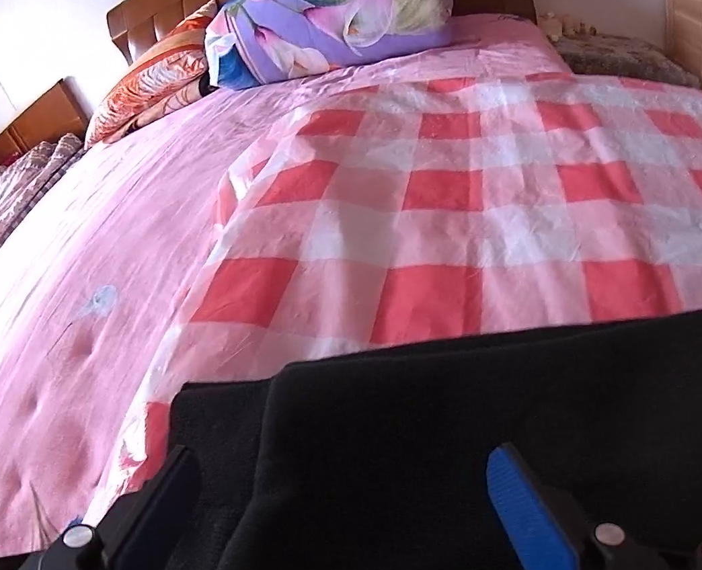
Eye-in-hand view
Estimate the depth separation of the spot at pixel 615,292 relative to the spot at pixel 493,427. Answer in a sentence.
Answer:
The camera's distance to the spot at pixel 615,292 is greater than its distance to the spot at pixel 493,427 by 5.0 centimeters.
distance camera the spot at pixel 217,216
Tell me briefly.
Answer:
The depth of the spot at pixel 217,216 is 51.5 centimeters.
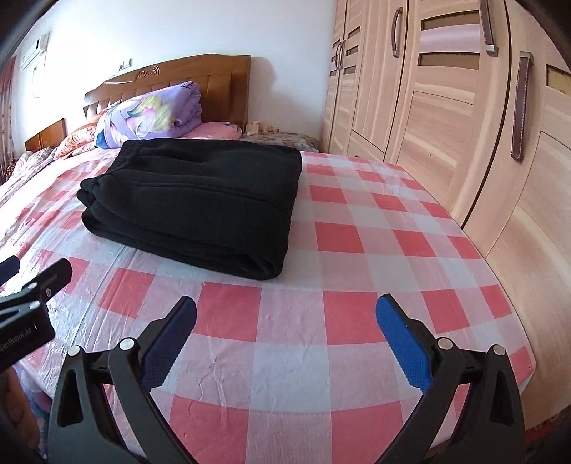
Estimate the depth separation of the spot at pixel 341,59 relative to the spot at pixel 417,165. Answer in a sentence.
Answer:
The camera's distance to the spot at pixel 341,59 is greater than its distance to the spot at pixel 417,165 by 54.3 centimeters.
distance camera the spot at pixel 239,193
Tell me briefly.
Answer:
The depth of the spot at pixel 239,193 is 20.3 centimeters.
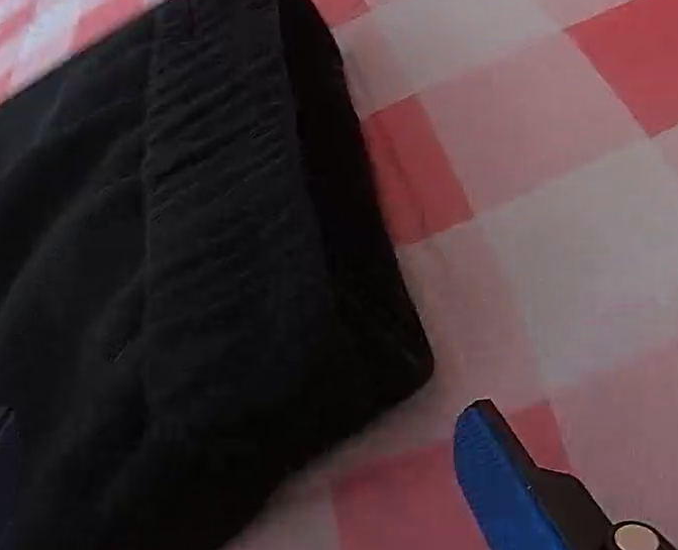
distance camera the spot at pixel 369,504
Tell me briefly.
Answer:
The depth of the spot at pixel 369,504 is 14.1 centimeters.
